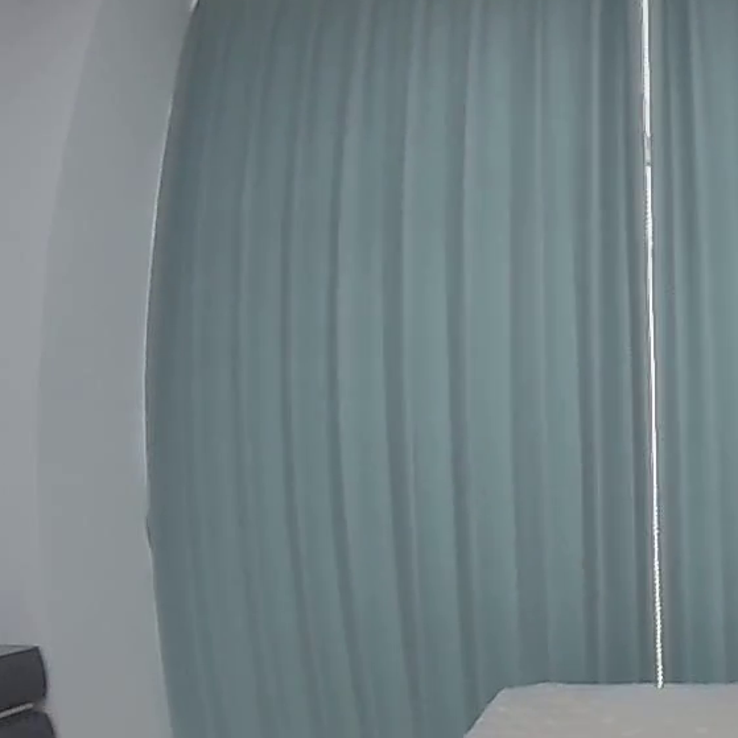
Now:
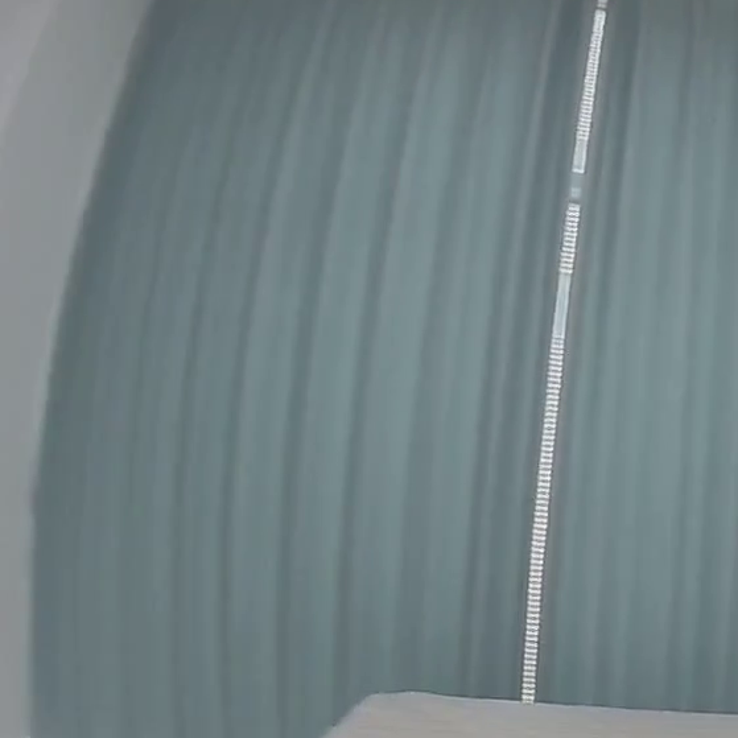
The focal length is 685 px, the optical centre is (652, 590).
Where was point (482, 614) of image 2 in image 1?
[606, 598]
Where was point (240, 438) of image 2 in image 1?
[346, 448]
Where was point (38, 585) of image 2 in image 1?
[166, 612]
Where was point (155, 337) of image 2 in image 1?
[248, 359]
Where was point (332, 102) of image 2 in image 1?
[387, 101]
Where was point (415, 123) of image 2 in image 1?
[475, 109]
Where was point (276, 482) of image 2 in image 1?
[386, 487]
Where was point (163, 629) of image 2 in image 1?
[291, 642]
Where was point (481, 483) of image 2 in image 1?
[591, 466]
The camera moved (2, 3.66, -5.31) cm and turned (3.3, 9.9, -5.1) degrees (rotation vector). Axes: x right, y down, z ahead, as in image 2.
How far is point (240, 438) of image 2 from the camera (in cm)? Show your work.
Match in image 1: (346, 448)
Lens distortion: too large to triangulate
Depth by eye ≈ 179.5 cm
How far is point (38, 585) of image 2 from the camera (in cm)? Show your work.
Match in image 1: (166, 612)
Lens distortion: too large to triangulate
Depth by eye ≈ 169.1 cm
